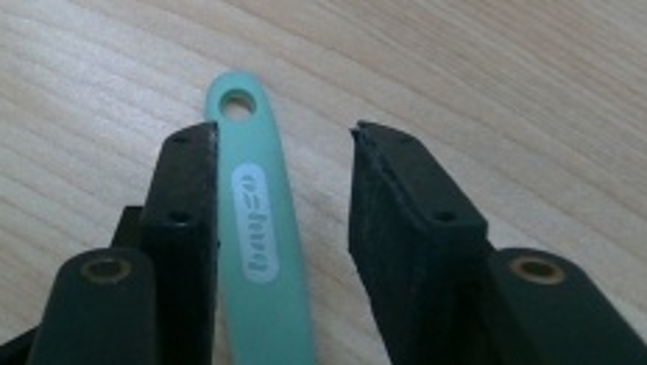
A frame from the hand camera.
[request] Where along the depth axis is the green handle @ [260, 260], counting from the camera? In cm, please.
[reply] 12.6 cm
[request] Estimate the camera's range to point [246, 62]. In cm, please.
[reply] 14.1 cm
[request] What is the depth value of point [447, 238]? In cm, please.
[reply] 7.5 cm
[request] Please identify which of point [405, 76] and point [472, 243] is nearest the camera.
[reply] point [472, 243]
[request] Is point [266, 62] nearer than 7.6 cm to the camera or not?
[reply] no
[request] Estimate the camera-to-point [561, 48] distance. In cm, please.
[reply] 15.1 cm
